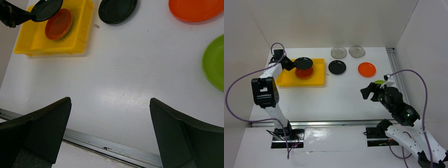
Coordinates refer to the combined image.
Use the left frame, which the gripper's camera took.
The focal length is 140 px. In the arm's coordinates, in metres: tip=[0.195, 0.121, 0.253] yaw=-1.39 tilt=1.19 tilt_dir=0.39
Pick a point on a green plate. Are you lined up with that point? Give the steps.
Green plate: pixel (215, 63)
Spot straight below the gripper: (155, 112)
Error right in the image ≈ 0.148 m
Error up in the image ≈ 0.111 m
Image right, in the arm's axes = (cos(yaw), sin(yaw)) = (cos(-1.39), sin(-1.39)) = (0.180, -0.984)
Image up, in the arm's axes = (-sin(yaw), cos(yaw)) = (0.984, 0.180)
Move = error right × image right + error up × image up = 0.148 × (0.180, -0.984) + 0.111 × (0.984, 0.180) = (0.136, -0.126) m
Goal = tip + move = (0.195, 0.121) + (0.136, -0.126) = (0.331, -0.005) m
Distance to move = √(0.136² + (-0.126)²) = 0.185 m
Lined up (within 0.02 m)? 0.185 ≥ 0.02, so no
